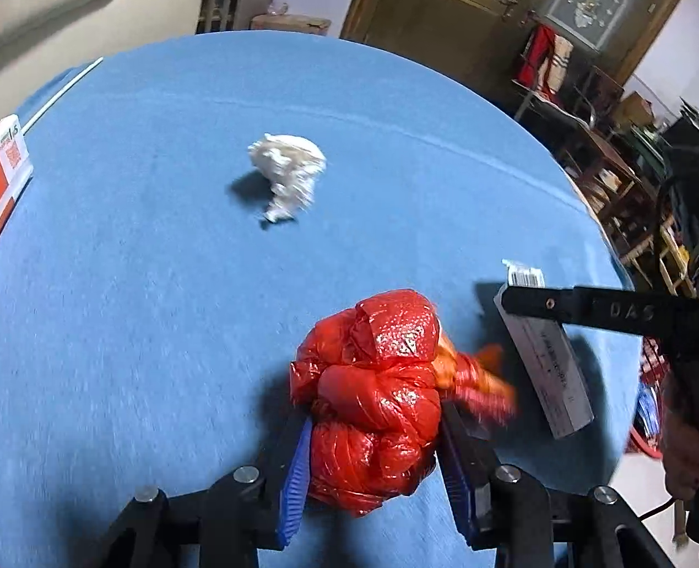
(1) what is distance of the spot at 278,489 to the camera
Reply in plain English.
Solution: It's roughly 0.067 m from the lens.
(2) Determine whether the spot at 525,59 or the spot at 478,75 is closer to the camera. Reply in plain English.
Solution: The nearer one is the spot at 525,59.
(3) What's the camera's distance to the spot at 480,149? Reply in plain English.
Solution: Looks like 0.378 m.
(4) how far away is the spot at 367,32 from the camera in this shot
Reply in plain English.
Solution: The camera is 2.035 m from the spot at 367,32.
(5) what is distance of the spot at 190,375 to the camera
Reply in plain English.
Solution: Around 0.144 m.
